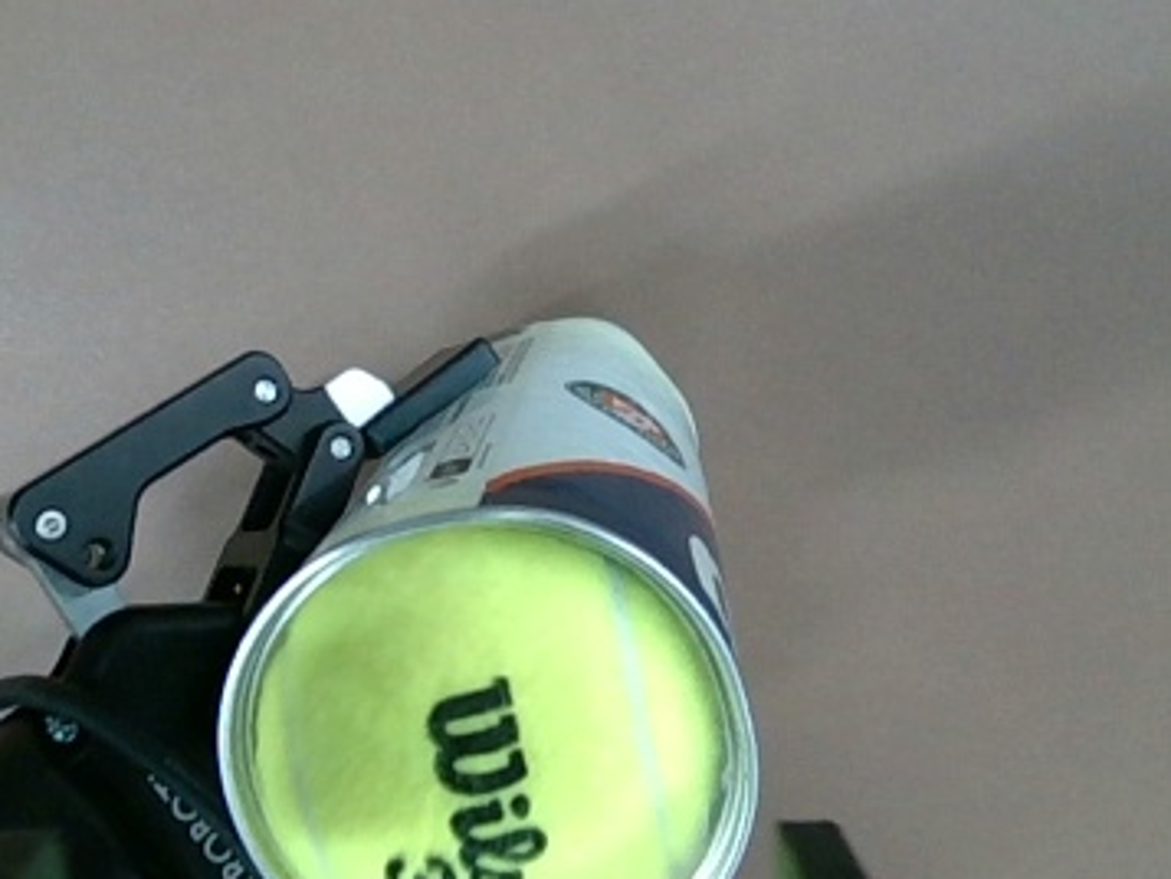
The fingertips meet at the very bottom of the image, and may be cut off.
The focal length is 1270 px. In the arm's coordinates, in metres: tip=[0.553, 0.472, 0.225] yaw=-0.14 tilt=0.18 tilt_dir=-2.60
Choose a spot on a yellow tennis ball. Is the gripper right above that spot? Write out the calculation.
Yellow tennis ball: pixel (493, 749)
Going straight down, the gripper lands at: (429, 833)
Offset right in the image ≈ 0.009 m
Offset up in the image ≈ 0.011 m
Image right, in the arm's axes = (cos(yaw), sin(yaw)) = (cos(-0.14), sin(-0.14)) = (0.990, -0.140)
Image up, in the arm's axes = (-sin(yaw), cos(yaw)) = (0.140, 0.990)
Move = offset right × image right + offset up × image up = 0.009 × (0.990, -0.140) + 0.011 × (0.140, 0.990) = (0.010, 0.010) m
Target = tip + move = (0.553, 0.472) + (0.010, 0.010) = (0.563, 0.482) m
Length of the move = √(0.010² + 0.010²) = 0.014 m
Lined up (within 0.02 m)? 0.014 < 0.02, so yes
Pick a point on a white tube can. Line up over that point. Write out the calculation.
White tube can: pixel (605, 424)
Going straight down, the gripper lands at: (429, 833)
Offset right in the image ≈ 0.020 m
Offset up in the image ≈ 0.042 m
Image right, in the arm's axes = (cos(yaw), sin(yaw)) = (cos(-0.14), sin(-0.14)) = (0.990, -0.140)
Image up, in the arm's axes = (-sin(yaw), cos(yaw)) = (0.140, 0.990)
Move = offset right × image right + offset up × image up = 0.020 × (0.990, -0.140) + 0.042 × (0.140, 0.990) = (0.026, 0.039) m
Target = tip + move = (0.553, 0.472) + (0.026, 0.039) = (0.579, 0.511) m
Length of the move = √(0.026² + 0.039²) = 0.047 m
Lined up already (within 0.02 m)? 0.047 ≥ 0.02, so no
